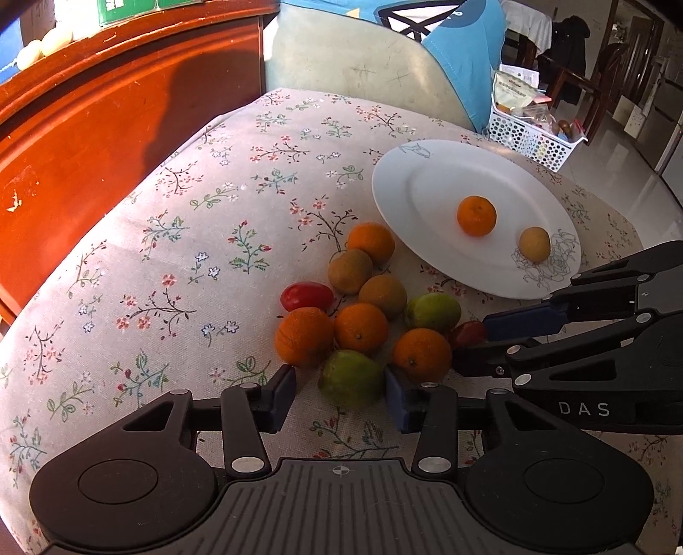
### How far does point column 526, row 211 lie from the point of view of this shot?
0.264m.

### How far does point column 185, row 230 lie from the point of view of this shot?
0.228m.

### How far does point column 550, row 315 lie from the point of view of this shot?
0.147m.

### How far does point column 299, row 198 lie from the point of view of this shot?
0.257m.

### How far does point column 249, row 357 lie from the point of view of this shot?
0.173m.

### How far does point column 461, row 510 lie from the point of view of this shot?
0.046m.

